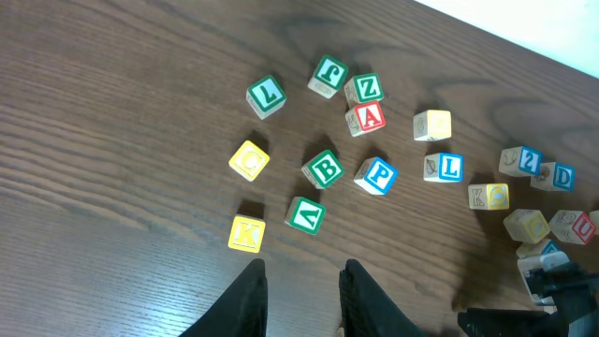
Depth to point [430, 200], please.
~367 mm
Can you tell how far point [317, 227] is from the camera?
~304 mm
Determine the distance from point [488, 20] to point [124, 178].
~472 mm
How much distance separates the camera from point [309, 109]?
~344 mm
